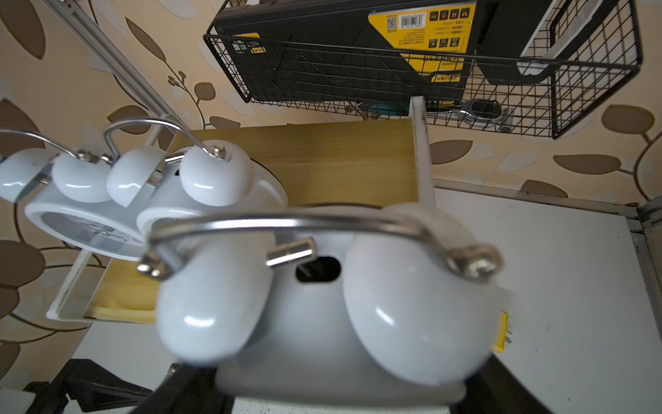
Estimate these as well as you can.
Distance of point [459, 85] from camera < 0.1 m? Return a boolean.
False

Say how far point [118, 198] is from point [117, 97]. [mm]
673 mm.

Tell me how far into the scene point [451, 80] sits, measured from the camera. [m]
0.215 m.

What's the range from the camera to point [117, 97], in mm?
582 mm.

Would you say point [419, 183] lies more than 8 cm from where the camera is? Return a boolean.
True

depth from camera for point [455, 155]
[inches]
20.3 in.

